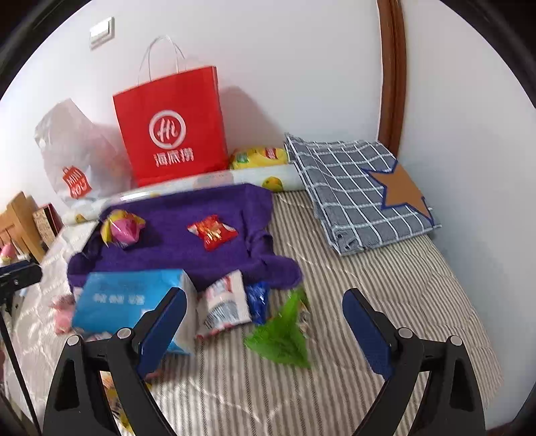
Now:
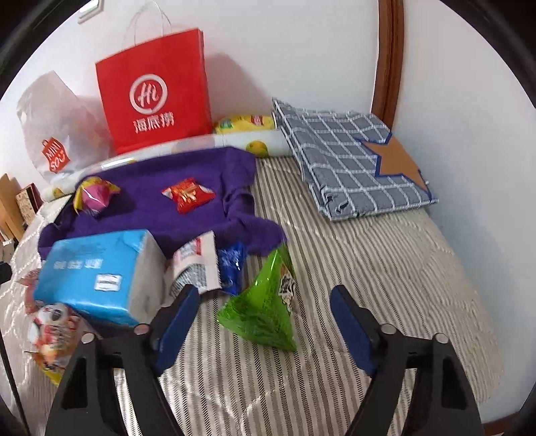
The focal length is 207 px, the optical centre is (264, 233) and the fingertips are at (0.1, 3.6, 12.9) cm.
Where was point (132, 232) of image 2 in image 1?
[169, 271]
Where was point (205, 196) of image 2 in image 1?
[228, 234]
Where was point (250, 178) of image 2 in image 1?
[268, 215]
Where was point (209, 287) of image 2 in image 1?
[241, 319]
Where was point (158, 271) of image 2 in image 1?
[192, 304]
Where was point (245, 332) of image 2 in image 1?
[269, 354]
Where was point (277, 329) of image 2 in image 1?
[295, 351]
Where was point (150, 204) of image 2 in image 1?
[175, 238]
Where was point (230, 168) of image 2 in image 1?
[250, 208]
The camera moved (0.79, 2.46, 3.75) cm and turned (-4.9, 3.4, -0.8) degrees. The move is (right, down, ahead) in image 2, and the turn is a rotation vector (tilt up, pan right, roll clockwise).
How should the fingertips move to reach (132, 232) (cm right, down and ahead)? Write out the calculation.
Match in image 1: (169, 271)
Lens distortion: too large to triangulate
Depth: about 16.5 cm
Right of the camera: about -12.4 cm
Down from the camera: about -0.1 cm
From the fingertips = (right, down, depth) - fingertips = (-12.4, -0.1, 16.5) - (0.1, 3.6, 12.9) = (-12.5, -3.7, 3.6) cm
Would the fingertips close on that exact spot? no
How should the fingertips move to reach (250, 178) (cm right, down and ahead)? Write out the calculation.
Match in image 1: (268, 215)
Lens distortion: too large to triangulate
Depth: about 30.6 cm
Right of the camera: about -2.2 cm
Down from the camera: about -8.4 cm
From the fingertips = (right, down, depth) - fingertips = (-2.2, -8.4, 30.6) - (0.1, 3.6, 12.9) = (-2.3, -12.0, 17.7) cm
Would the fingertips close on that exact spot? no
